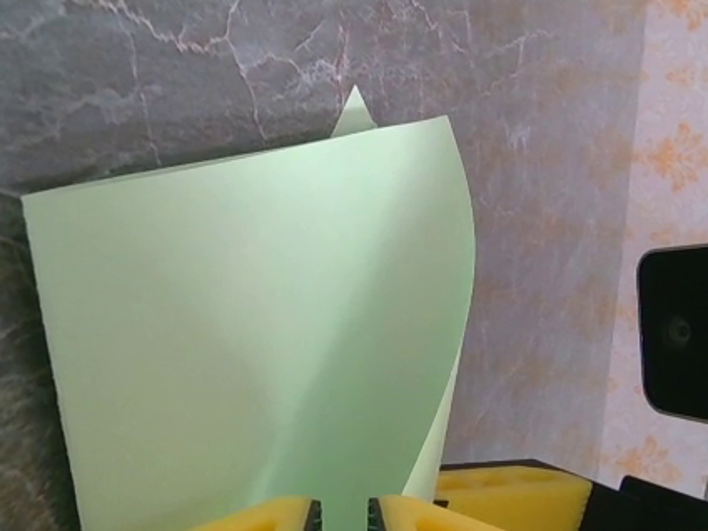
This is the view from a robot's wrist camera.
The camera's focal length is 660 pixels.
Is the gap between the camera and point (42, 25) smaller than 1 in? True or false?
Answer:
false
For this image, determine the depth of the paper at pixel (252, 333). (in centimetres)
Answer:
9.6 cm or so.
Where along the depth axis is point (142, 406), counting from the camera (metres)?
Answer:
It's 0.082 m away.
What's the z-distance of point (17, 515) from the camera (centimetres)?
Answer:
It's 7.0 cm away.
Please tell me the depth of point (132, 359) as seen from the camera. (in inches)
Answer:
Somewhere near 3.1 in.
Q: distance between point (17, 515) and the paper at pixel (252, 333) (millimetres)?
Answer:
Looks like 39 mm.
